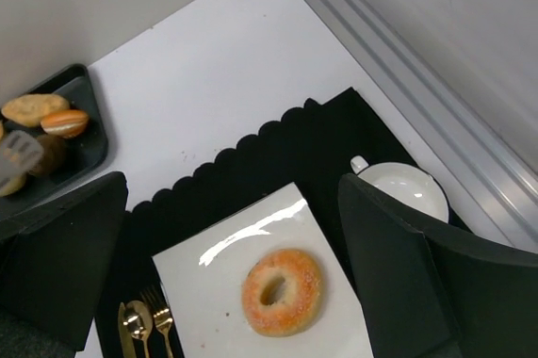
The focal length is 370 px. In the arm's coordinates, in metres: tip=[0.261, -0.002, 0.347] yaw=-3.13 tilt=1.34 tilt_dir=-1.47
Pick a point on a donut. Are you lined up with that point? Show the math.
Donut: pixel (281, 295)
Going straight down, the gripper lands at: (332, 268)
Error right in the image ≈ -0.056 m
Error up in the image ≈ -0.028 m
Image right, in the arm's axes = (cos(yaw), sin(yaw)) = (cos(-3.13), sin(-3.13)) = (-1.000, -0.012)
Image up, in the arm's axes = (-sin(yaw), cos(yaw)) = (0.012, -1.000)
Move = error right · image right + error up · image up = -0.056 · (-1.000, -0.012) + (-0.028) · (0.012, -1.000) = (0.056, 0.029) m
New position = tip + move = (0.261, -0.002) + (0.056, 0.029) = (0.317, 0.027) m
Length of the move = √(0.056² + 0.029²) = 0.063 m
Lined up (within 0.02 m)? 0.063 ≥ 0.02, so no
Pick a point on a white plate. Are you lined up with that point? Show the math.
White plate: pixel (203, 269)
Going straight down, the gripper lands at: (332, 268)
Error right in the image ≈ -0.158 m
Error up in the image ≈ 0.002 m
Image right, in the arm's axes = (cos(yaw), sin(yaw)) = (cos(-3.13), sin(-3.13)) = (-1.000, -0.012)
Image up, in the arm's axes = (-sin(yaw), cos(yaw)) = (0.012, -1.000)
Move = error right · image right + error up · image up = -0.158 · (-1.000, -0.012) + 0.002 · (0.012, -1.000) = (0.158, 0.000) m
New position = tip + move = (0.261, -0.002) + (0.158, 0.000) = (0.419, -0.002) m
Length of the move = √(0.158² + 0.000²) = 0.158 m
Lined up (within 0.02 m)? 0.158 ≥ 0.02, so no
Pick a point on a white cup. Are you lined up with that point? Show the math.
White cup: pixel (404, 182)
Going straight down, the gripper lands at: (332, 268)
Error right in the image ≈ 0.090 m
Error up in the image ≈ 0.086 m
Image right, in the arm's axes = (cos(yaw), sin(yaw)) = (cos(-3.13), sin(-3.13)) = (-1.000, -0.012)
Image up, in the arm's axes = (-sin(yaw), cos(yaw)) = (0.012, -1.000)
Move = error right · image right + error up · image up = 0.090 · (-1.000, -0.012) + 0.086 · (0.012, -1.000) = (-0.089, -0.087) m
New position = tip + move = (0.261, -0.002) + (-0.089, -0.087) = (0.172, -0.089) m
Length of the move = √((-0.089)² + (-0.087)²) = 0.124 m
Lined up (within 0.02 m)? 0.124 ≥ 0.02, so no
